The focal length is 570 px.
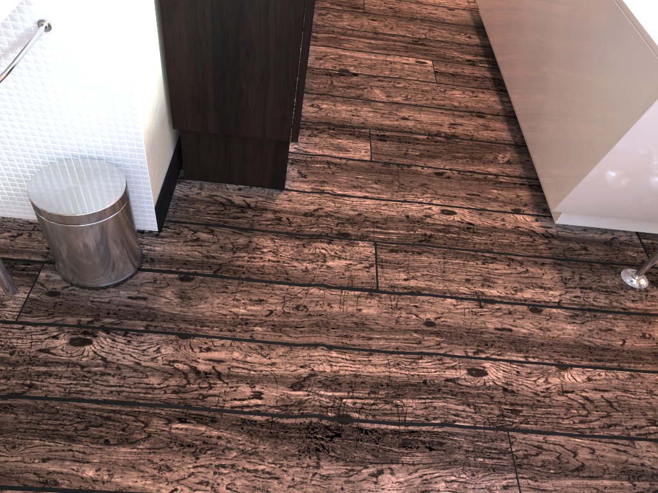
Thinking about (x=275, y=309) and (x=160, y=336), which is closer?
(x=160, y=336)

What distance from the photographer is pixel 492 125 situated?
2289 millimetres

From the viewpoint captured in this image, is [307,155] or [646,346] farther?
[307,155]

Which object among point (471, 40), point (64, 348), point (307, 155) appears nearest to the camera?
point (64, 348)

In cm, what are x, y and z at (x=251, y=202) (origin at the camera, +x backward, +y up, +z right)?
(-179, 21, -24)

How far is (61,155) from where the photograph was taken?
1.43 metres

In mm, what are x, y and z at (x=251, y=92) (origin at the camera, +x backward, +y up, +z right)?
(-1551, 483, -211)

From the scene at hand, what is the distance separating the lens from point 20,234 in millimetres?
1584

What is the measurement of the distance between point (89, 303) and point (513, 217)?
1.34 meters

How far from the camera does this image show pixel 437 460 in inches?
51.6

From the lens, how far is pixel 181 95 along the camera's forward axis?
1.56 m

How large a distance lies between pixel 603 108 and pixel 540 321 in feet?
1.96

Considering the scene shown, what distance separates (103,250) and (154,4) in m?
0.60

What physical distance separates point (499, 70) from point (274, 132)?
145 centimetres

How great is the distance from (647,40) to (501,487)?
1108 millimetres

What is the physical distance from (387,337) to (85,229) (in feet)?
2.60

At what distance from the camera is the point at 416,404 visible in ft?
4.57

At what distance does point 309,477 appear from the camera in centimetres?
125

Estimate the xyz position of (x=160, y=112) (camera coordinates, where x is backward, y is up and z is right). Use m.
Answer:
(-1.54, 0.42, -0.45)

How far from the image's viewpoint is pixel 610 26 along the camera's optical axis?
1535 millimetres

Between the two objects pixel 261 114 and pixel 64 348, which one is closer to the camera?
pixel 64 348

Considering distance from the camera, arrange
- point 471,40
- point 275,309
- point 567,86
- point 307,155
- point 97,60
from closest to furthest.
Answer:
point 97,60
point 275,309
point 567,86
point 307,155
point 471,40

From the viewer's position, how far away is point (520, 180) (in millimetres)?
2056
